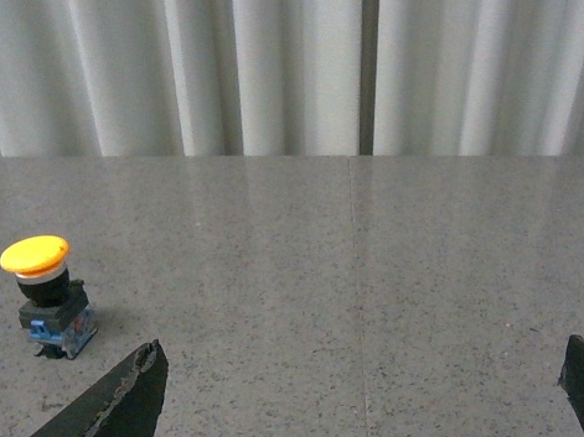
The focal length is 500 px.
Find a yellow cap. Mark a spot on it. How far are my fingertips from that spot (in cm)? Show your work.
Where the fingertips would meet: pixel (349, 354), depth: about 10.0 cm
Yellow cap: pixel (32, 256), depth: about 29.4 cm
Forward = object depth - fingertip depth = 29.4 - 10.0 = 19.4 cm
Right of the fingertips: about -17.5 cm
Down from the fingertips: about -1.4 cm
Straight-line distance = sqrt(forward^2 + right^2 + down^2) = sqrt(19.4^2 + (-17.5)^2 + (-1.4)^2) = 26.2 cm
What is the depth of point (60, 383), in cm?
31.2
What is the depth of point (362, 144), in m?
0.69
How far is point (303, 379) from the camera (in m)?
0.31
